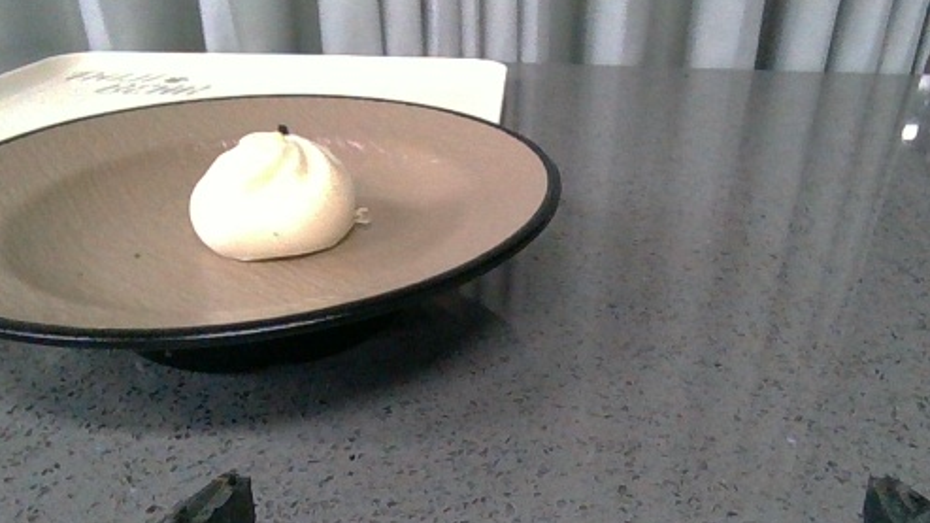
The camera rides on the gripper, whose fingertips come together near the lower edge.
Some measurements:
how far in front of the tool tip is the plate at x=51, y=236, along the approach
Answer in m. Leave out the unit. 0.173
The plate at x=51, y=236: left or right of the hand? left
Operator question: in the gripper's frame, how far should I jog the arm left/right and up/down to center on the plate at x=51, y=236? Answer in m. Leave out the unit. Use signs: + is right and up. -0.164, -0.036
